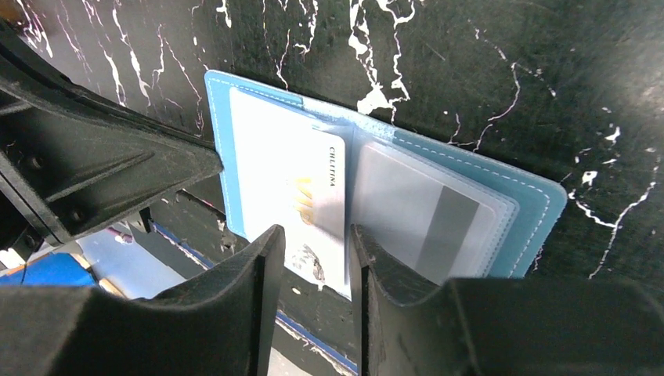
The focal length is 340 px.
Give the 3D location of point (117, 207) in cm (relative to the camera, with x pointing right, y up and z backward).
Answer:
(-11.0, -0.8, -17.2)

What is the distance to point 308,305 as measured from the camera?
0.23 meters

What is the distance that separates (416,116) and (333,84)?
36mm

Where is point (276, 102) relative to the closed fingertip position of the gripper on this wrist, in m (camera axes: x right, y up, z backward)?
(-0.017, 0.057, -0.001)

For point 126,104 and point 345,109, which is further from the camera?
point 126,104

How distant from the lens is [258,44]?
14.7 centimetres

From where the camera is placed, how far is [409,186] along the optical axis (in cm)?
12.6

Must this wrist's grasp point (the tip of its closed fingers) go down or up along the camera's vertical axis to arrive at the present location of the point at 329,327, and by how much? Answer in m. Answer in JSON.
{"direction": "down", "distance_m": 0.075}

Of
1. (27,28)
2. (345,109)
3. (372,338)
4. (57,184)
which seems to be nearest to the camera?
(372,338)

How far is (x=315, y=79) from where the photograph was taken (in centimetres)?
13.9

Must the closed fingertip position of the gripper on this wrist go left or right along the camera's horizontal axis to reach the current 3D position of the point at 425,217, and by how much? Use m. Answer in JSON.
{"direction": "right", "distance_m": 0.042}

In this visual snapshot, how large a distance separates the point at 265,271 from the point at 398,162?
61 millimetres

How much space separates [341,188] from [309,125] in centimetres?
2.9

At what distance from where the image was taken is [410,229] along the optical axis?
0.13 m

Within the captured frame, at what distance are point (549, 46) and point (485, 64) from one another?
0.64 inches

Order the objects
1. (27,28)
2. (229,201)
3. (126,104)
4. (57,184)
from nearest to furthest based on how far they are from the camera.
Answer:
(57,184) < (229,201) < (126,104) < (27,28)

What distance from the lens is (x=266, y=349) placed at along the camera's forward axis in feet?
0.35

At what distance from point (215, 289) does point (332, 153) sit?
0.07 meters

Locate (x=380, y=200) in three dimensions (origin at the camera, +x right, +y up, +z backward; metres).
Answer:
(0.019, -0.003, -0.136)

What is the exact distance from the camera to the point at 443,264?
12.9 centimetres

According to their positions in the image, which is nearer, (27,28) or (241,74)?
(241,74)

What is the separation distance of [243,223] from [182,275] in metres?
0.20

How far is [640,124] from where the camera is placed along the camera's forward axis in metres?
0.09

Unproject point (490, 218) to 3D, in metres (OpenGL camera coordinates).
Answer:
(0.052, -0.009, -0.111)

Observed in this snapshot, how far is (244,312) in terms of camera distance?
8.1cm

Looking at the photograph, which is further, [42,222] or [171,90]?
[171,90]

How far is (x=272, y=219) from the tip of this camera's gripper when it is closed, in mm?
42
